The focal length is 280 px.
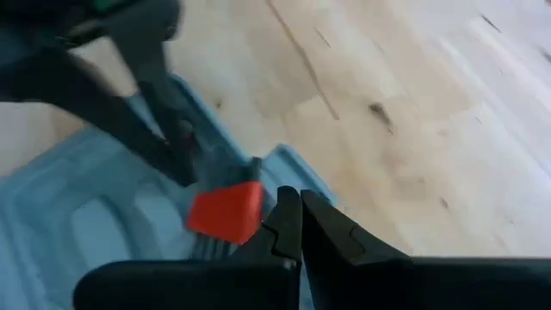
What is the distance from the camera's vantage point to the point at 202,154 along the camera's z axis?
15.8cm

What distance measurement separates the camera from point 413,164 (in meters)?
0.16

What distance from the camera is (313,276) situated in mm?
82

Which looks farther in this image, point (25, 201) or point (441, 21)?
point (441, 21)

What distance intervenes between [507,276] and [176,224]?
0.14 meters

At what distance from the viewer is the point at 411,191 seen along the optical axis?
154 millimetres

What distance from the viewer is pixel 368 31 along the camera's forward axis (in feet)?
0.65

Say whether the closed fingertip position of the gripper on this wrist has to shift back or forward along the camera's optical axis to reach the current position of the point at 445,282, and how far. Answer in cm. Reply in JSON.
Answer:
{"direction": "back", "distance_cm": 7.4}

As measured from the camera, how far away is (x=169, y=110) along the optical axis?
11.9cm

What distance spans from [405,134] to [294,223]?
4.75 inches

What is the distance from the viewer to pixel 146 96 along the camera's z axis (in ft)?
0.37

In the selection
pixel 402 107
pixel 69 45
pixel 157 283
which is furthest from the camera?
pixel 402 107

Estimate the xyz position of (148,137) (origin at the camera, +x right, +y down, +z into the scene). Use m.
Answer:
(-0.054, -0.008, 0.119)

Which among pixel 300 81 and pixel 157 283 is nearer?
pixel 157 283

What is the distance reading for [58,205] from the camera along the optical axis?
0.16 meters

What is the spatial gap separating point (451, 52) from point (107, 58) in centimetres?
24.5

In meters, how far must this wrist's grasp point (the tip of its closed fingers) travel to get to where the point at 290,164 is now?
0.03

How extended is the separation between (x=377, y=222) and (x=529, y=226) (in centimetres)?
7.6

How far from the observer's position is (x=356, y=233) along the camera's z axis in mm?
71

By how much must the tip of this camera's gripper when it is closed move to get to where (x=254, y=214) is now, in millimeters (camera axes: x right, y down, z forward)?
(-20, 8, 16)

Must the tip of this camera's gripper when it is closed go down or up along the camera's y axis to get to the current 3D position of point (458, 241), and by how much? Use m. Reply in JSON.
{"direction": "down", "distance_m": 0.026}

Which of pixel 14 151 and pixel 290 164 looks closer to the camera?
pixel 290 164

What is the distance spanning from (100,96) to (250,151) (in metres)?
0.09

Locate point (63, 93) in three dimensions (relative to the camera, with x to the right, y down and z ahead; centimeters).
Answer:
(-7.7, -2.2, 10.0)

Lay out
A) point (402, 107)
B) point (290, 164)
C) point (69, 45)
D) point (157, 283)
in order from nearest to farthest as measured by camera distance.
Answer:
point (157, 283) < point (69, 45) < point (290, 164) < point (402, 107)

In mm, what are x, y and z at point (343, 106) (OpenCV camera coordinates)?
(43, -31, 177)

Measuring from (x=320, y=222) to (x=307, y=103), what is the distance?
0.12m
